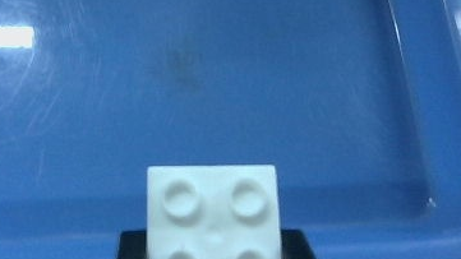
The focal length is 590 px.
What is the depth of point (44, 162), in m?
0.27
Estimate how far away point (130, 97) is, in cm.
28.5
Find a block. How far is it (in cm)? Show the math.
Location: (213, 225)
Opposite edges: (147, 236), (278, 234)
Size in the image = √((278 − 147)² + (236 − 234)²) = 131 px
Actual size ≈ 3.2 cm
Depth = focal length × actual size ÷ size in the image = 590 × 3.2 ÷ 131 = 14.4 cm
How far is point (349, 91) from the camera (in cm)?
28.8
